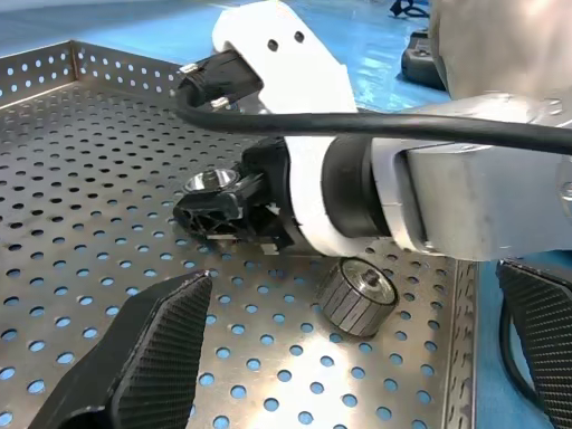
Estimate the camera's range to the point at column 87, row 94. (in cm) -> 45 cm
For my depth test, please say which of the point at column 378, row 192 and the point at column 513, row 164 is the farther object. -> the point at column 378, row 192
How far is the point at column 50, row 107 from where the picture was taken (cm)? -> 42 cm
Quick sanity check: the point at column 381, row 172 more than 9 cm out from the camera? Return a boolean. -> true
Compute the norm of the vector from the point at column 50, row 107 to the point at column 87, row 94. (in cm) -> 4 cm
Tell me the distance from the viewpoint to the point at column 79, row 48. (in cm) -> 48 cm
